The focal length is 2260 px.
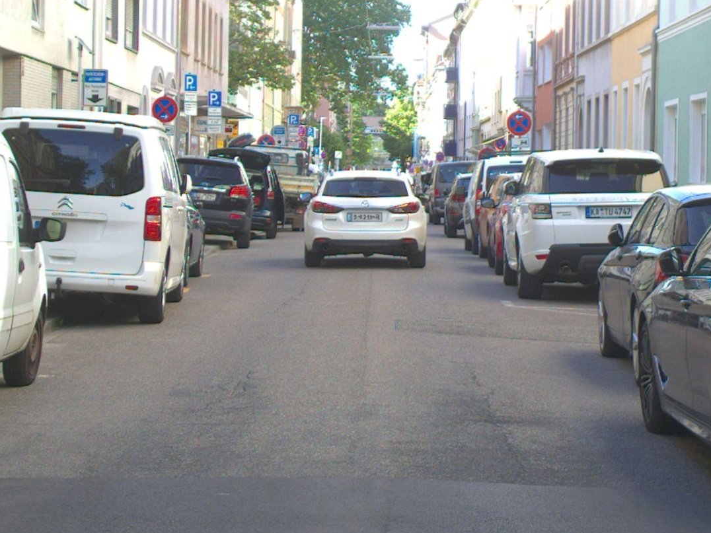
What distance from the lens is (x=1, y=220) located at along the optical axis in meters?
13.0

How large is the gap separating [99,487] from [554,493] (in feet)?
6.99

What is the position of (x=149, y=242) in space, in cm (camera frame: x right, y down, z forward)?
(-191, -22, 2104)

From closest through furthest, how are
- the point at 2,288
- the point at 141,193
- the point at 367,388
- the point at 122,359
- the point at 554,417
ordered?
the point at 2,288
the point at 554,417
the point at 367,388
the point at 122,359
the point at 141,193

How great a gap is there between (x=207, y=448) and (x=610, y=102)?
51439 mm

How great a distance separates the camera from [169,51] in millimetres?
60706

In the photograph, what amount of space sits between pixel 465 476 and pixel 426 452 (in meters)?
0.89

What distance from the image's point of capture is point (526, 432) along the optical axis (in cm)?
1302

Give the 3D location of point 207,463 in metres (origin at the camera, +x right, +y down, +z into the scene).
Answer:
(-0.75, 0.99, 11.46)

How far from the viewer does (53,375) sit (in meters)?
15.7

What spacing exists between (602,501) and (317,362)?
6910mm

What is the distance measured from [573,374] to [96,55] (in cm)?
3040

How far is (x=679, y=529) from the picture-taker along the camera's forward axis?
384 inches

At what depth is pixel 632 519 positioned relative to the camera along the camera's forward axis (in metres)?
10.00

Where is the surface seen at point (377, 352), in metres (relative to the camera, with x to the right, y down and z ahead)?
(0.17, 0.68, 18.09)

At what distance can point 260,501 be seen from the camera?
10.2m

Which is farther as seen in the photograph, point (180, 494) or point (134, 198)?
point (134, 198)

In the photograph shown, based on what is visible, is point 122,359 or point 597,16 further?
point 597,16

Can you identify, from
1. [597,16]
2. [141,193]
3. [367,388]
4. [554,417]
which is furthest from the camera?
[597,16]

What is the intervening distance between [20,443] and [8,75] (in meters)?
24.1

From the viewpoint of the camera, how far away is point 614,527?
9.67 meters

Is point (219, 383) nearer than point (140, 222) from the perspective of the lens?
Yes

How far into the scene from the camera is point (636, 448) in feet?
41.1
